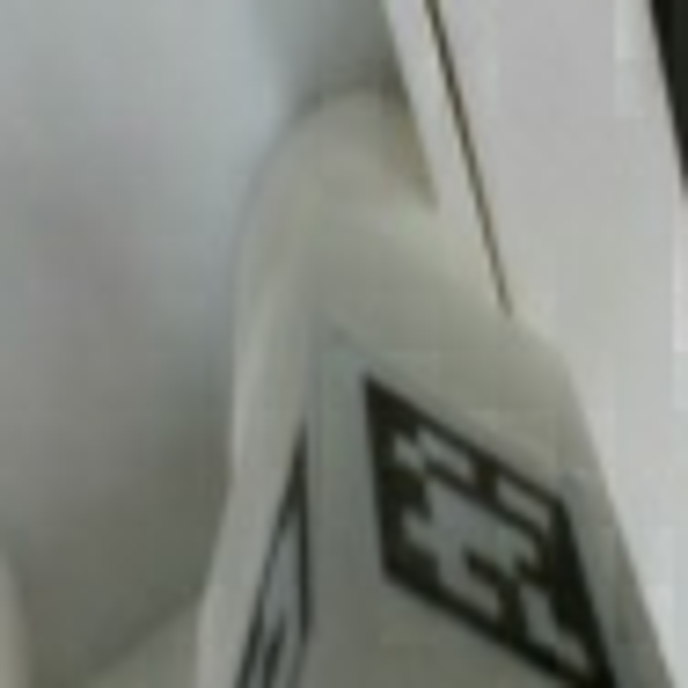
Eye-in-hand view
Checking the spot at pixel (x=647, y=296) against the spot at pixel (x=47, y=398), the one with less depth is the spot at pixel (x=647, y=296).
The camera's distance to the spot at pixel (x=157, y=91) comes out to 6 inches.
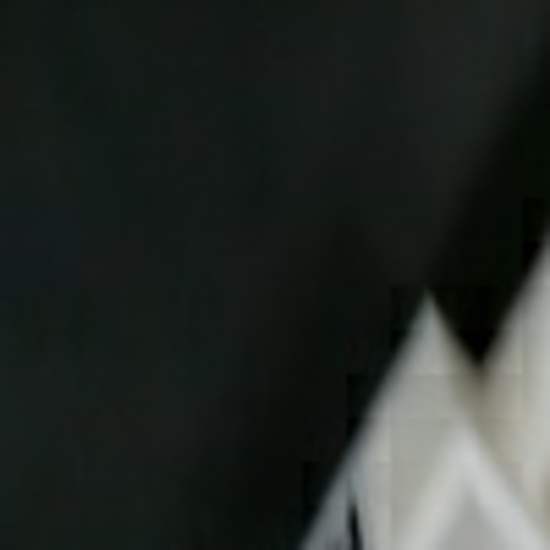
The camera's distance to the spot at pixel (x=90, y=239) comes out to 7 inches.
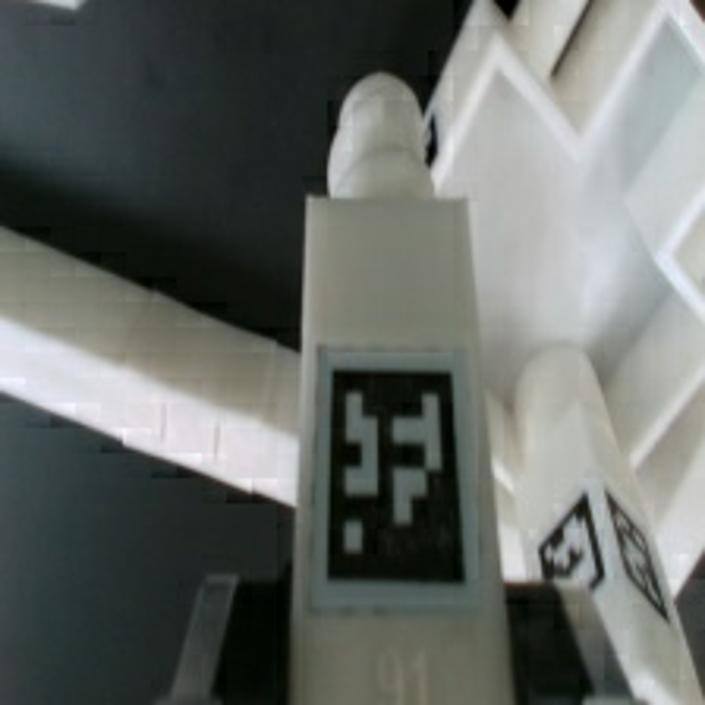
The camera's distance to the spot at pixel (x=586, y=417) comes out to 7 inches.
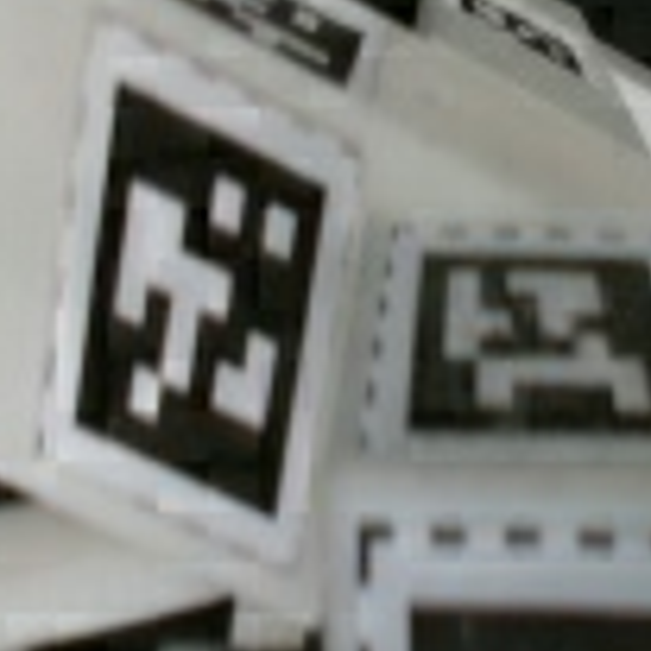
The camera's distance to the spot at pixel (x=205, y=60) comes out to 4 inches.
